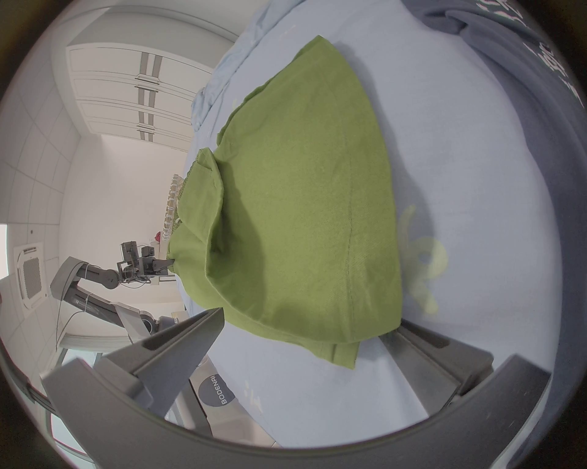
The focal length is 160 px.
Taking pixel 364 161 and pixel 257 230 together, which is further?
pixel 257 230

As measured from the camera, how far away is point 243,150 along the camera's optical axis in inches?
6.21

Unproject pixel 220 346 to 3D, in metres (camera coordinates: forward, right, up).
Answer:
(0.210, -0.118, -0.183)

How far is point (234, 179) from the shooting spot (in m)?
0.166

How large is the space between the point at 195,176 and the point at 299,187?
8.89 inches

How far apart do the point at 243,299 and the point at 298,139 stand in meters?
0.131

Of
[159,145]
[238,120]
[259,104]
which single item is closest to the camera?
[259,104]

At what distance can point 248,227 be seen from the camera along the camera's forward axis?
0.142 metres

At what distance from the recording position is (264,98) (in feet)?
0.440

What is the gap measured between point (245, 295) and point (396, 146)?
0.466 feet

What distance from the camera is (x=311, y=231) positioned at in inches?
3.80

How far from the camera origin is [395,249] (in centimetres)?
6.3

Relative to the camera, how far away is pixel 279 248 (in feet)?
0.375

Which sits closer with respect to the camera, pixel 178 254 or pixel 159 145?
pixel 178 254

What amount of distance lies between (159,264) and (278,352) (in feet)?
1.317

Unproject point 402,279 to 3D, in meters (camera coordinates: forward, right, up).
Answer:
(0.061, 0.049, -0.020)

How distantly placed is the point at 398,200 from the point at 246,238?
0.122m

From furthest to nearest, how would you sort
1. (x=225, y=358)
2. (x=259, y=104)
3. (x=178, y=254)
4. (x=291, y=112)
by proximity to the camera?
(x=178, y=254) → (x=225, y=358) → (x=259, y=104) → (x=291, y=112)

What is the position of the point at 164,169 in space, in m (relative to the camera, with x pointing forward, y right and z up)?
(1.921, -1.990, 1.008)

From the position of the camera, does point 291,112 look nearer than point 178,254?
Yes

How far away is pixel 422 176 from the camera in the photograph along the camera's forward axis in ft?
0.186

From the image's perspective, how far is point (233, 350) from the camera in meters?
0.173

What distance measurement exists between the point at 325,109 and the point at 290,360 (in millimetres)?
186
